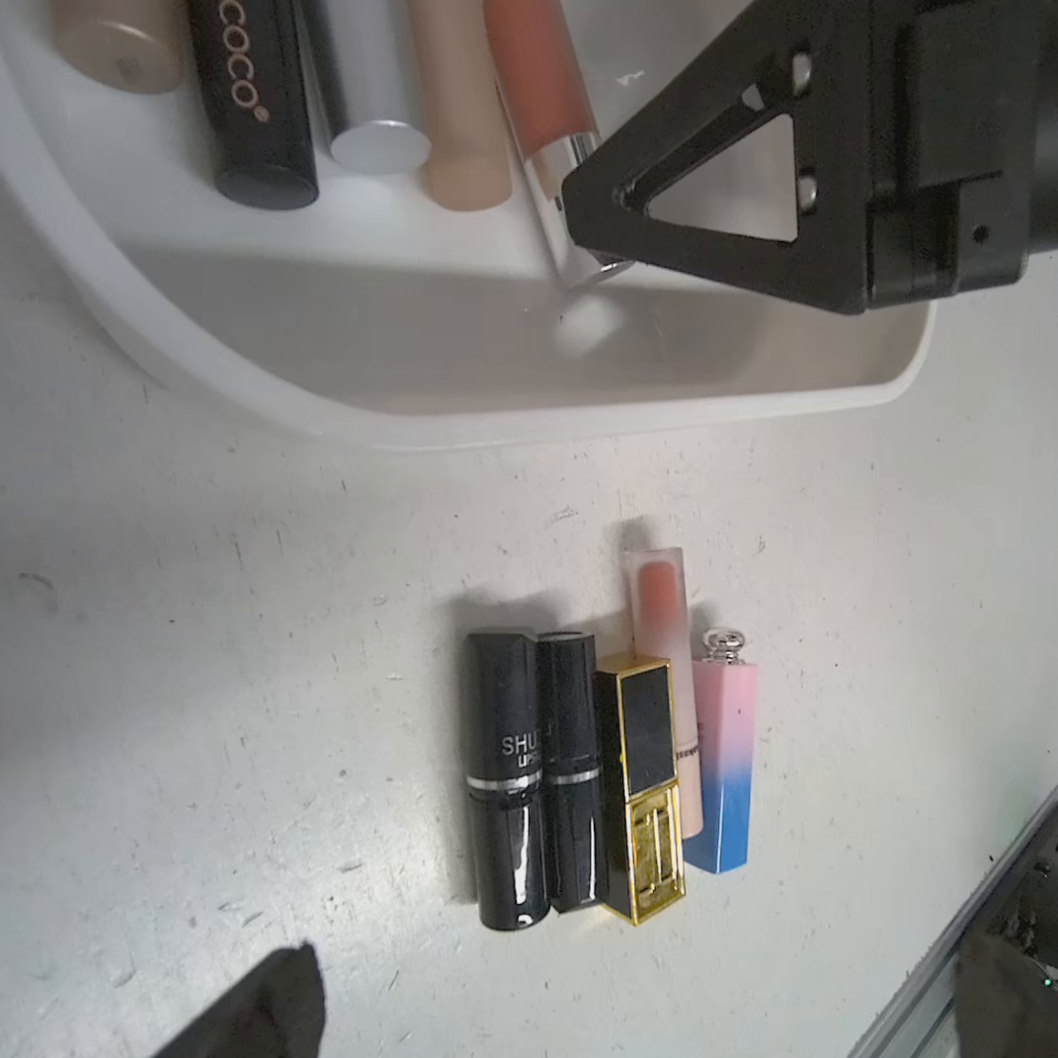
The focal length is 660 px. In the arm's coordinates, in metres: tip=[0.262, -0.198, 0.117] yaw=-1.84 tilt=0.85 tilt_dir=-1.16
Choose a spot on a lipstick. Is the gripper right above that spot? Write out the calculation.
Lipstick: pixel (540, 60)
Going straight down, the gripper lands at: (347, 798)
Offset right in the picture ≈ 0.036 m
Offset up in the picture ≈ 0.180 m
Picture right, in the arm's axes = (cos(yaw), sin(yaw)) = (cos(-1.84), sin(-1.84)) = (-0.266, -0.964)
Picture up, in the arm's axes = (-sin(yaw), cos(yaw)) = (0.964, -0.266)
Move = offset right × picture right + offset up × picture up = 0.036 × (-0.266, -0.964) + 0.180 × (0.964, -0.266) = (0.164, -0.083) m
Goal = tip + move = (0.262, -0.198) + (0.164, -0.083) = (0.426, -0.281) m
Length of the move = √(0.164² + (-0.083)²) = 0.184 m
Lined up (within 0.02 m)? 0.184 ≥ 0.02, so no
